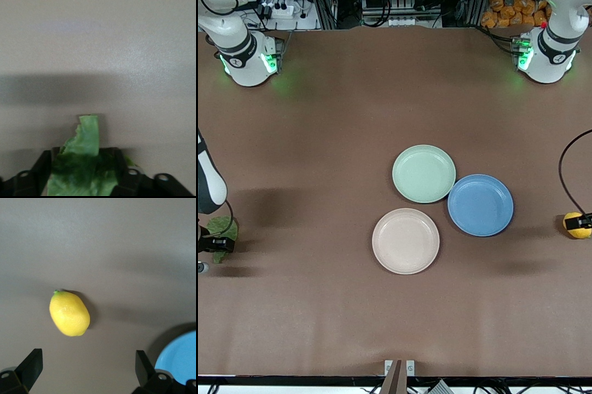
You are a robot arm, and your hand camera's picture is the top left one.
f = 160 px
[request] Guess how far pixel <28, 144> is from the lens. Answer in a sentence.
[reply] From the viewpoint of this photo, pixel <28, 144> is 6 inches away.
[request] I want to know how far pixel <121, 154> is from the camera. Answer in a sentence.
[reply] Pixel <121, 154> has a depth from the camera of 6 inches.
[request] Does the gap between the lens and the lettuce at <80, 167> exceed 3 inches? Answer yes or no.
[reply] yes
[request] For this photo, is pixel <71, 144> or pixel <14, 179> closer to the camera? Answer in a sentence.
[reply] Of pixel <71, 144> and pixel <14, 179>, nearest the camera position is pixel <14, 179>.
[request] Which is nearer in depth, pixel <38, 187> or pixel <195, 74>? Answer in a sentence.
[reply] Of pixel <38, 187> and pixel <195, 74>, the camera is closer to pixel <38, 187>.
